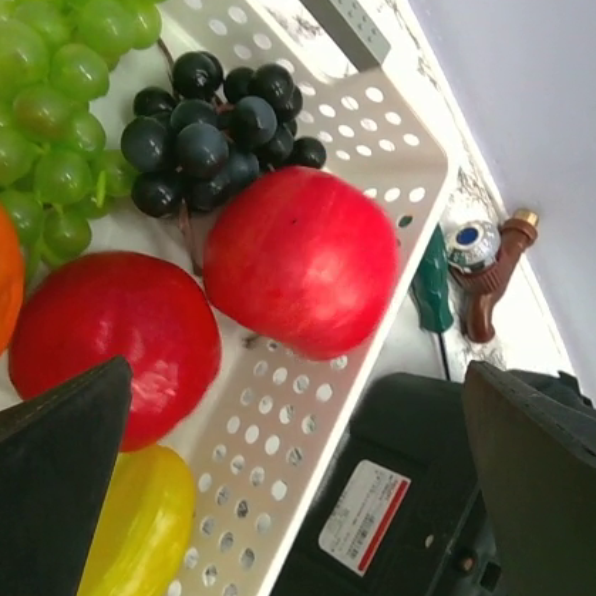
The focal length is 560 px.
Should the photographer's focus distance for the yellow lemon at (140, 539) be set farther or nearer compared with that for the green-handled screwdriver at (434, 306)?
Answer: nearer
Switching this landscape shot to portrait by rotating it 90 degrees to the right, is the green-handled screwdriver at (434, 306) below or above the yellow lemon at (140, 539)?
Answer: below
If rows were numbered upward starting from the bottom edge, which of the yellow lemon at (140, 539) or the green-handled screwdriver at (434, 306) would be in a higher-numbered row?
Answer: the green-handled screwdriver
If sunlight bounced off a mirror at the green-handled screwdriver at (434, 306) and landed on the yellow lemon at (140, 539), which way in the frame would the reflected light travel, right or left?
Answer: left
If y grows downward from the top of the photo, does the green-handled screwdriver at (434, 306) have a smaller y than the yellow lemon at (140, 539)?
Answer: yes
